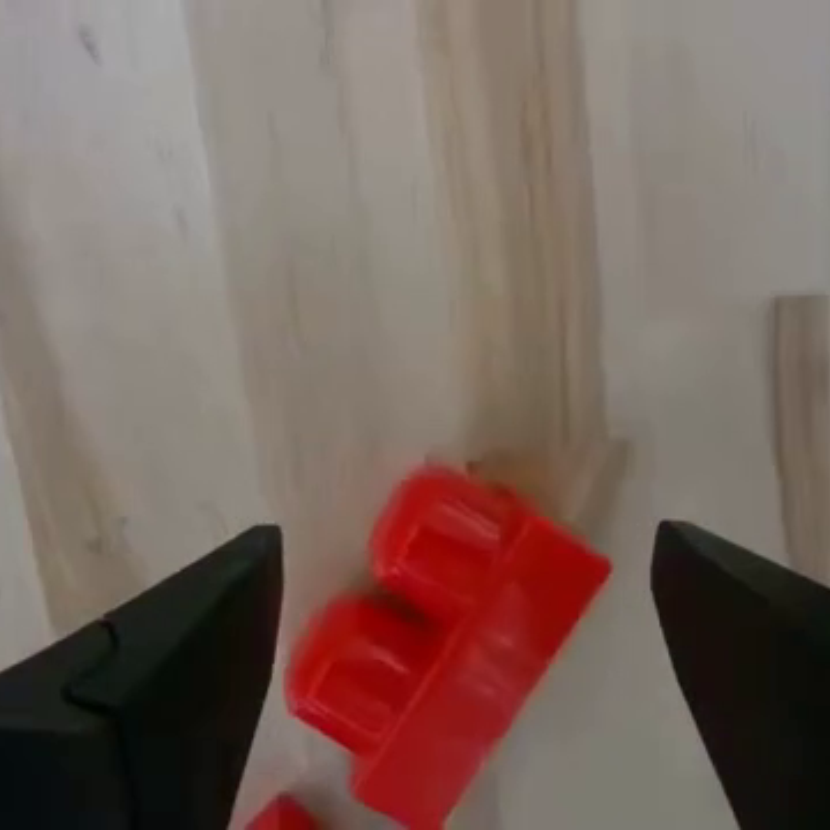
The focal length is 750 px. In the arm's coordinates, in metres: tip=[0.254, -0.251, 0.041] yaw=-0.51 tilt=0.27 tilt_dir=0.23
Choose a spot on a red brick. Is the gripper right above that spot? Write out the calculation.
Red brick: at (448, 639)
Going straight down, the gripper lands at: (430, 499)
Error right in the picture ≈ 0.002 m
Error up in the picture ≈ -0.025 m
Picture right, in the arm's axes = (cos(yaw), sin(yaw)) = (cos(-0.51), sin(-0.51)) = (0.873, -0.488)
Picture up, in the arm's axes = (-sin(yaw), cos(yaw)) = (0.488, 0.873)
Move = error right × picture right + error up × picture up = 0.002 × (0.873, -0.488) + (-0.025) × (0.488, 0.873) = (-0.010, -0.023) m
Goal = tip + move = (0.254, -0.251) + (-0.010, -0.023) = (0.244, -0.274) m
Length of the move = √((-0.010)² + (-0.023)²) = 0.025 m
Lined up (within 0.02 m)? 0.025 ≥ 0.02, so no
